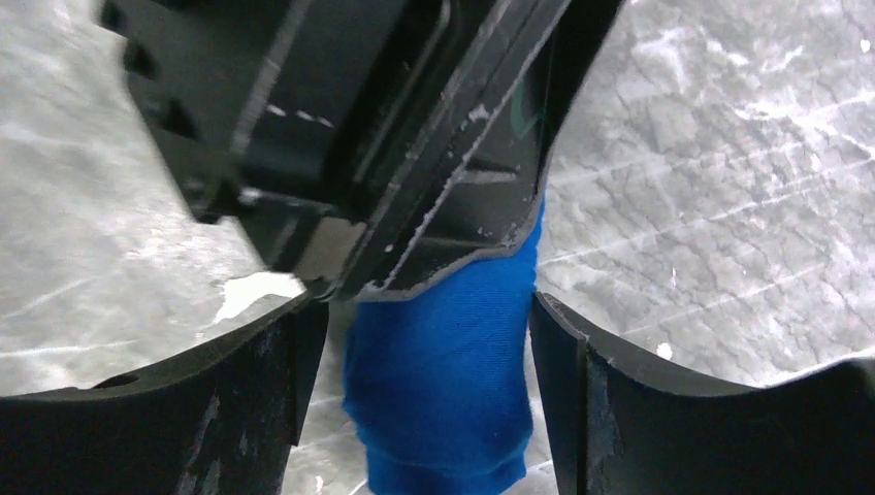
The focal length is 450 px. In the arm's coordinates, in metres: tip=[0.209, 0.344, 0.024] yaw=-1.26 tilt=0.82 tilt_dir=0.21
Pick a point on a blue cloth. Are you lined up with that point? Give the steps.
Blue cloth: pixel (435, 404)
Where the gripper would land if lowered straight down: (428, 301)
Error right in the image ~ 0.000 m
Error up in the image ~ -0.022 m
Image right, in the arm's axes = (cos(yaw), sin(yaw)) = (cos(-1.26), sin(-1.26)) = (0.306, -0.952)
Image up, in the arm's axes = (-sin(yaw), cos(yaw)) = (0.952, 0.306)
Move = error right * image right + error up * image up = 0.000 * (0.306, -0.952) + (-0.022) * (0.952, 0.306) = (-0.021, -0.007) m
New position = tip + move = (0.209, 0.344) + (-0.021, -0.007) = (0.188, 0.337) m
Distance to move = sqrt((-0.021)**2 + (-0.007)**2) = 0.022 m
Lined up (within 0.02 m)? 0.022 >= 0.02, so no
